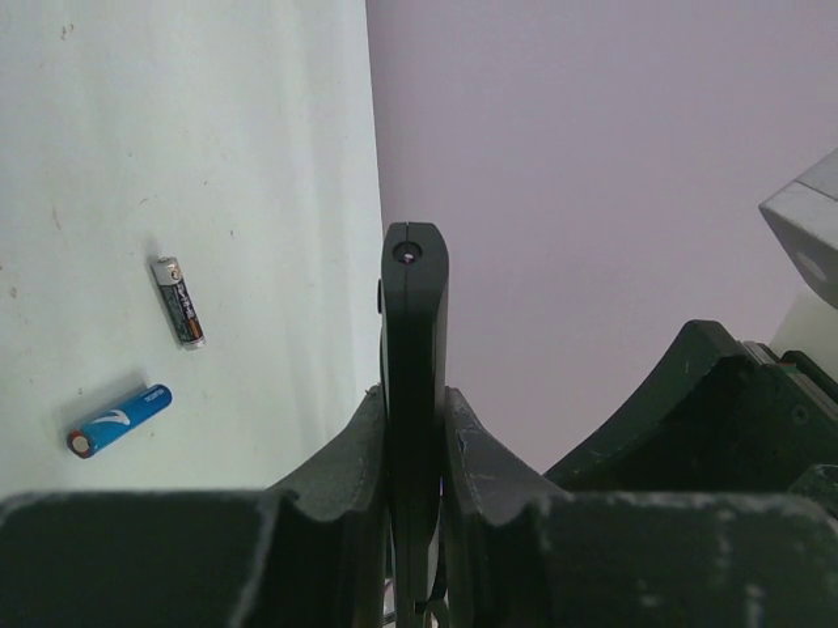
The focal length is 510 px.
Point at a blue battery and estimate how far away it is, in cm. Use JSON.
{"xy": [85, 441], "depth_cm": 16.6}
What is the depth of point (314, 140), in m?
0.41
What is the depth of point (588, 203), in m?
0.67
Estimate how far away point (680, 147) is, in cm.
63.6
